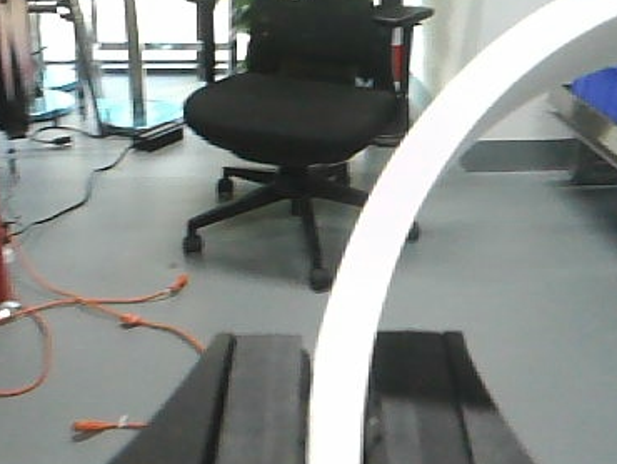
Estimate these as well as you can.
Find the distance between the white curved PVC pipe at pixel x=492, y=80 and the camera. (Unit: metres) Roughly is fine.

It's roughly 0.1m from the lens.

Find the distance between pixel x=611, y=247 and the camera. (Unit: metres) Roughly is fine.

It's roughly 2.3m from the lens.

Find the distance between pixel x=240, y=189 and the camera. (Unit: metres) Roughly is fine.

It's roughly 2.6m from the lens.

